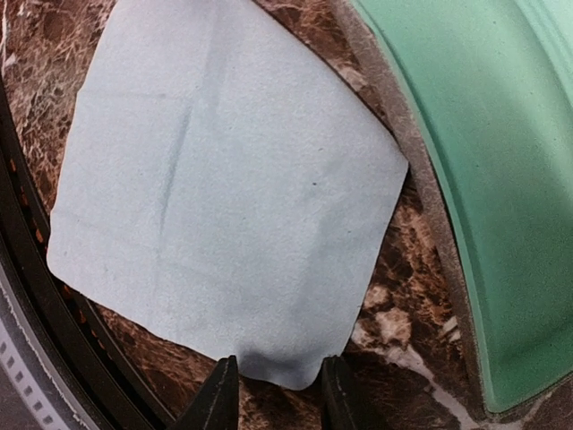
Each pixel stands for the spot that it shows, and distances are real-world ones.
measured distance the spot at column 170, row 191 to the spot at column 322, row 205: 5.2 centimetres.
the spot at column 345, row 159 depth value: 9.1 centimetres.
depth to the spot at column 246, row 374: 10.1 centimetres.
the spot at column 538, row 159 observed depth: 7.6 centimetres.
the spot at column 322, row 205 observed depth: 9.3 centimetres.
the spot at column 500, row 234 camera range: 8.0 centimetres.
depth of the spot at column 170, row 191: 10.3 centimetres.
